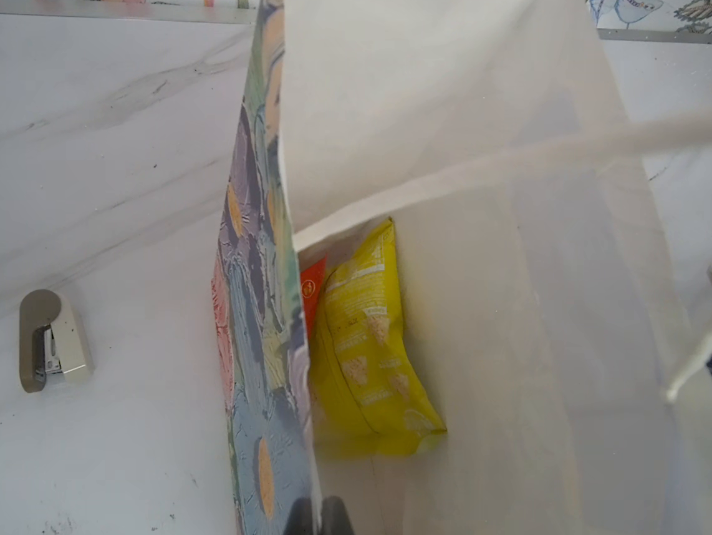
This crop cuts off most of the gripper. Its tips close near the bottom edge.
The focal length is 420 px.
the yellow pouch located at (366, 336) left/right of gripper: right
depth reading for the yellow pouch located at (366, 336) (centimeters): 26
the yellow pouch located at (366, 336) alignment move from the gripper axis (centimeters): 3 to the right, 6 down
